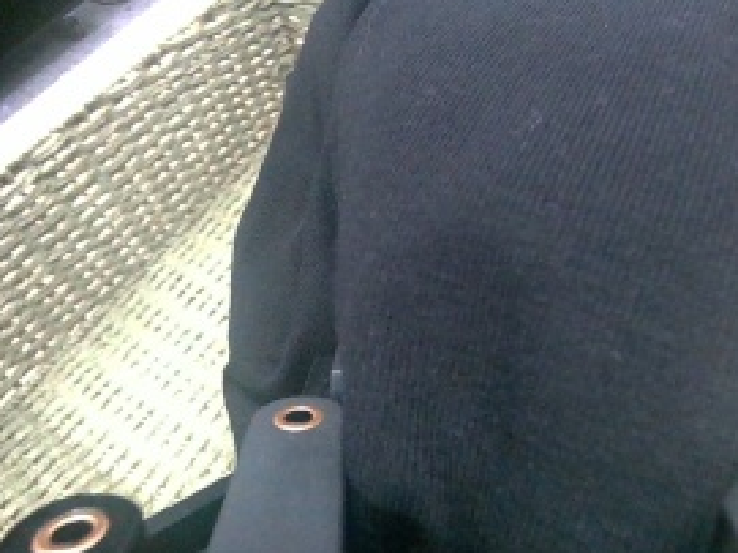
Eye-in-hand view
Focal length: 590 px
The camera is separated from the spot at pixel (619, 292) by 6 cm.
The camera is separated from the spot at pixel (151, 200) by 40 cm.
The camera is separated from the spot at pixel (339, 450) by 7 cm.
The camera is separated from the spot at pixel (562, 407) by 6 cm.
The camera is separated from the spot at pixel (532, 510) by 6 cm.
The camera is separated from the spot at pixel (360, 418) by 7 cm.
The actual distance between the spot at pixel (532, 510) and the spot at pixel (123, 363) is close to 36 cm.
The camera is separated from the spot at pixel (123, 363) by 38 cm.
